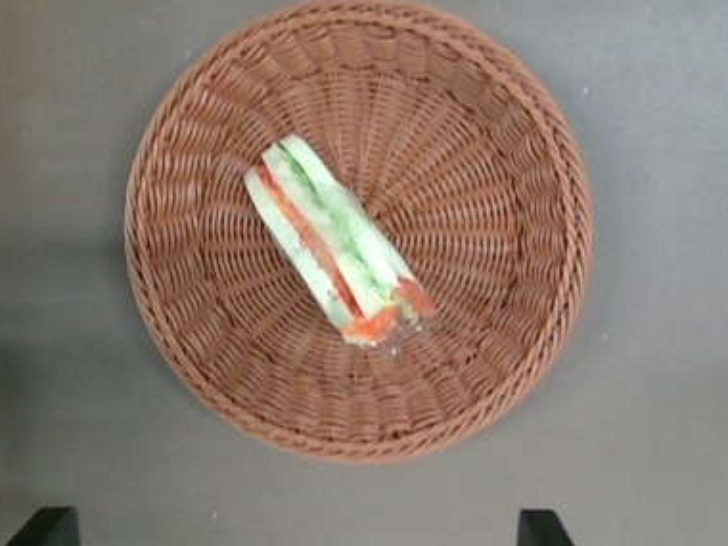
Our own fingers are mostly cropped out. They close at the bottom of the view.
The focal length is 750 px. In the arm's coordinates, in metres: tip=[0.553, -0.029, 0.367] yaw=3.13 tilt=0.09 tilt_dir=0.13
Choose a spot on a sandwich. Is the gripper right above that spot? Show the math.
Sandwich: pixel (340, 242)
Going straight down, the gripper lands at: (373, 299)
Error right in the image ~ -0.020 m
Error up in the image ~ 0.028 m
Image right, in the arm's axes = (cos(yaw), sin(yaw)) = (cos(3.13), sin(3.13)) = (-1.000, 0.012)
Image up, in the arm's axes = (-sin(yaw), cos(yaw)) = (-0.012, -1.000)
Move = error right * image right + error up * image up = -0.020 * (-1.000, 0.012) + 0.028 * (-0.012, -1.000) = (0.020, -0.028) m
Target = tip + move = (0.553, -0.029) + (0.020, -0.028) = (0.573, -0.057) m
Distance to move = sqrt(0.020**2 + (-0.028)**2) = 0.034 m
Lined up (within 0.02 m)? 0.034 >= 0.02, so no
